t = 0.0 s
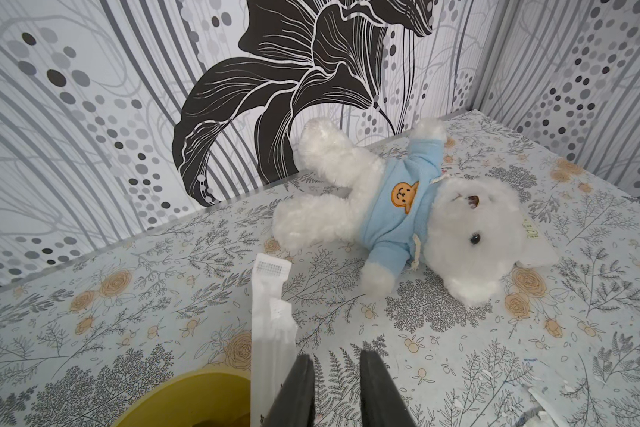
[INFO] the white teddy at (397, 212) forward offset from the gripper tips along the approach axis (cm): 21.5
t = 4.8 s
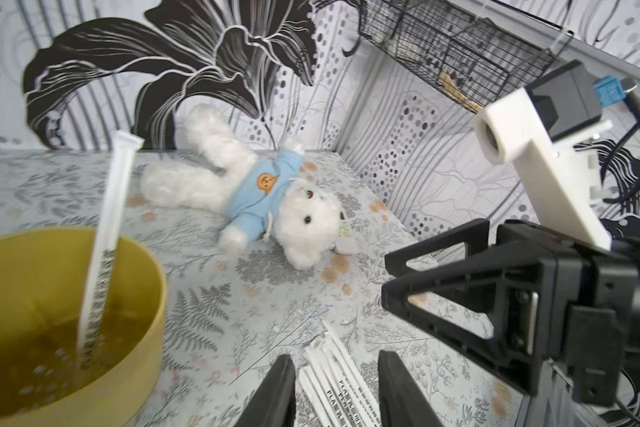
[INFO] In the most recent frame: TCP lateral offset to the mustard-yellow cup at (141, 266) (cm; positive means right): -15.3
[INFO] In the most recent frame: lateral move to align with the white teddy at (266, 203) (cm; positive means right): -10.8
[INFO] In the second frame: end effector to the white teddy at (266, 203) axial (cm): 31.0
